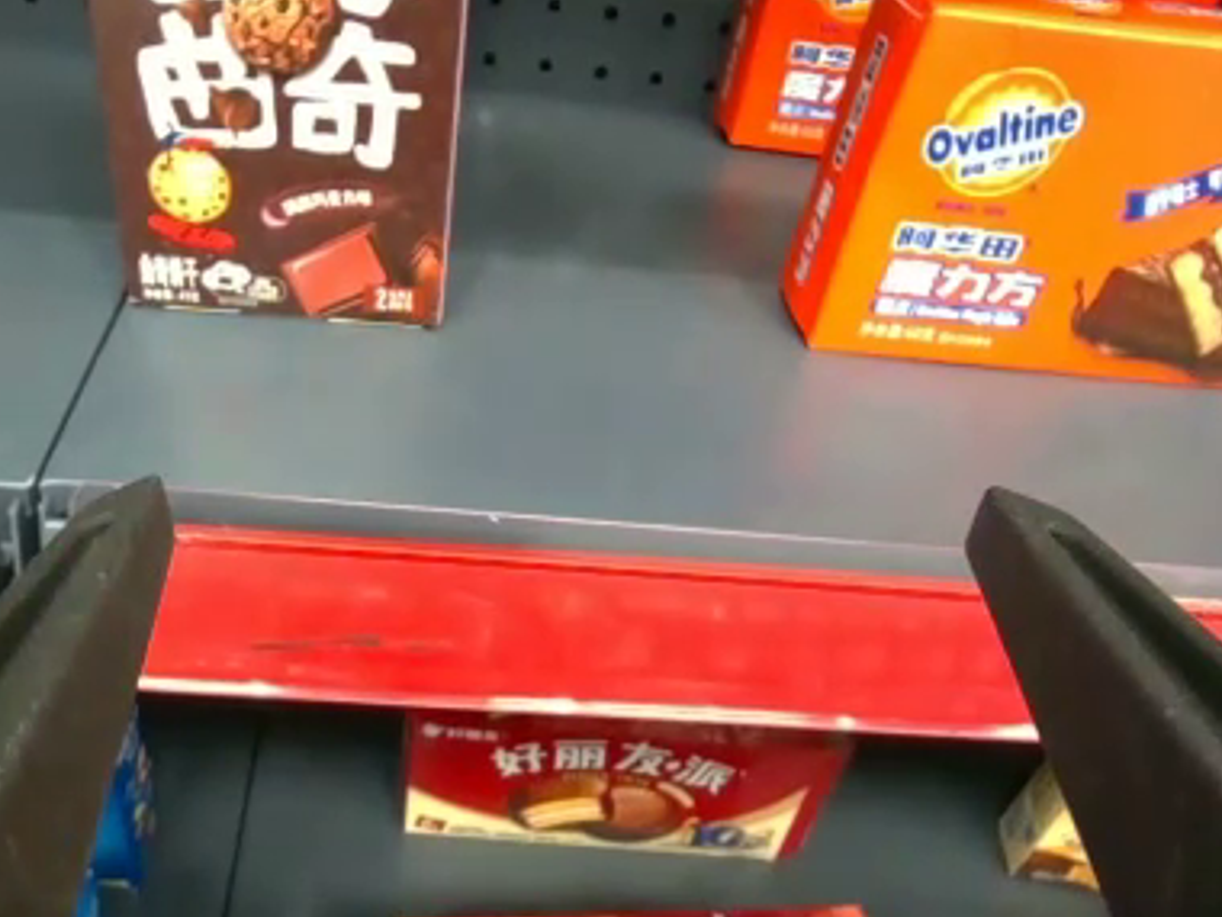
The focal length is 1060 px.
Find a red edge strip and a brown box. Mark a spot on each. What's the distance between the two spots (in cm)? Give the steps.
Red edge strip: at (310, 616), depth ≈ 25.3 cm
Brown box: at (274, 69), depth ≈ 27.0 cm
Gap in the image plane ≈ 14.0 cm
Depth gap = 27.0 − 25.3 = 1.7 cm
Total distance = √(gap in the image plane² + depth gap²) = √(14.0² + 1.7²) = 14.1 cm
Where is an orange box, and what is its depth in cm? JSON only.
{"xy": [1146, 185], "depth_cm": 29.7}
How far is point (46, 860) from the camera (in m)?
0.09
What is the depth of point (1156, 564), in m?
0.27
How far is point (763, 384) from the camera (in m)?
0.31
